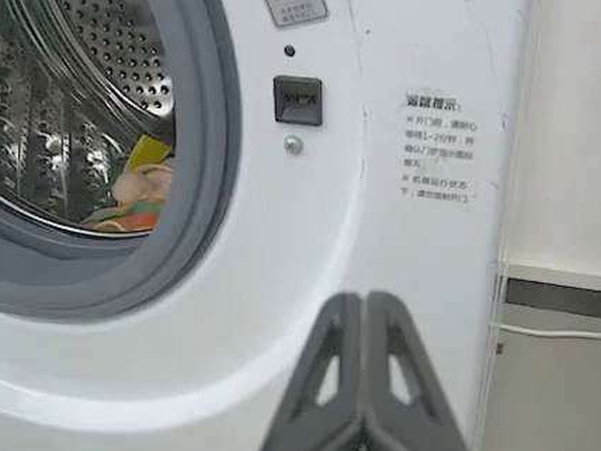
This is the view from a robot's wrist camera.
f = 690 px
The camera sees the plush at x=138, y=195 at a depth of sixty-one centimetres.
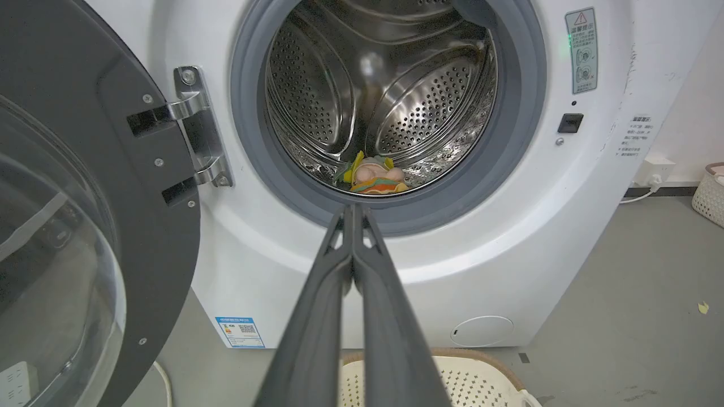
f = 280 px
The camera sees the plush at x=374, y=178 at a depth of fifty-four centimetres.
